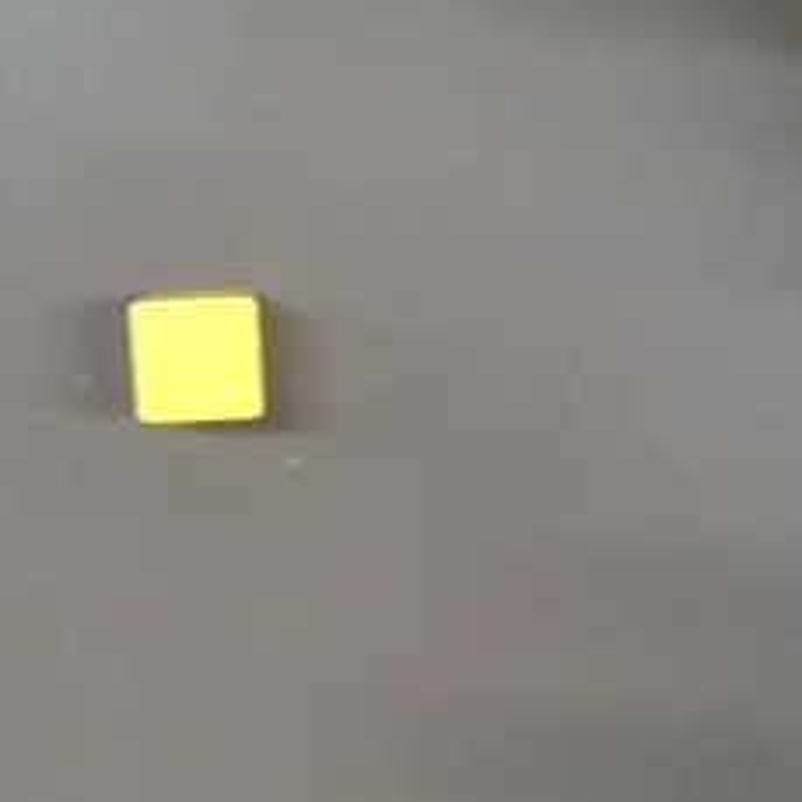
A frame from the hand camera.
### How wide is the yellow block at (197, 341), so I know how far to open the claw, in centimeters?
5.2 centimeters.

